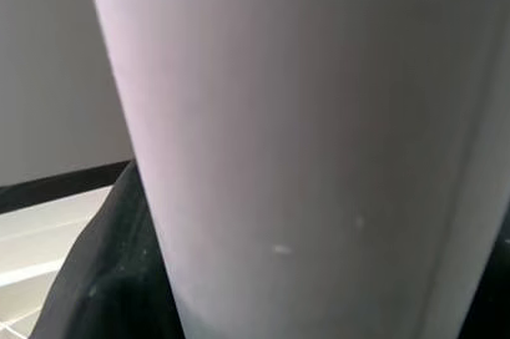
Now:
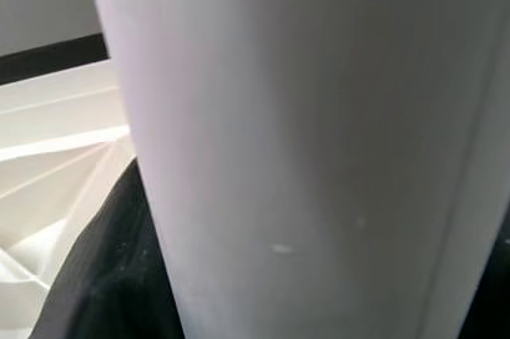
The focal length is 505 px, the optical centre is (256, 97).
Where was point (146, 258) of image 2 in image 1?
on the gripper
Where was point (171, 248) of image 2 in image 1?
on the gripper
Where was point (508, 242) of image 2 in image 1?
on the gripper
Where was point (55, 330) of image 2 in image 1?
on the gripper
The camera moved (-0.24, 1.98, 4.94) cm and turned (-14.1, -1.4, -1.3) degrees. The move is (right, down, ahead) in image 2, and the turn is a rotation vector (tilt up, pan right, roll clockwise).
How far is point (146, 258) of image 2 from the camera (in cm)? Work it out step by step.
In image 1: it moves with the camera, so can't triangulate
Depth ≈ 6.1 cm
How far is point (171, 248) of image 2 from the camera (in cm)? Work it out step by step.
In image 1: it moves with the camera, so can't triangulate
Depth ≈ 5.8 cm
